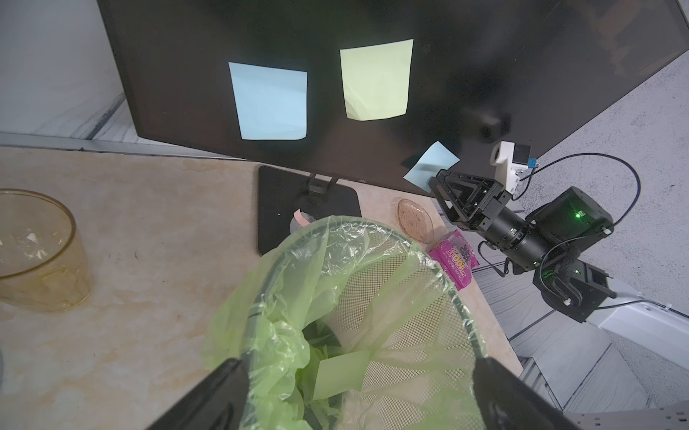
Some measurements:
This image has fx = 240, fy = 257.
What depth would a depth sensor at the camera report for point 303,364 in mm? Leave out the unit.
=> 204
Point 159,278 — depth in mm? Leave out the unit.
=> 347
Depth estimate for point 219,416, please. (in mm) Leave out the unit.
=> 77
Is point 624,407 nearer the camera than point 557,298, or is it the reverse?
=> point 557,298
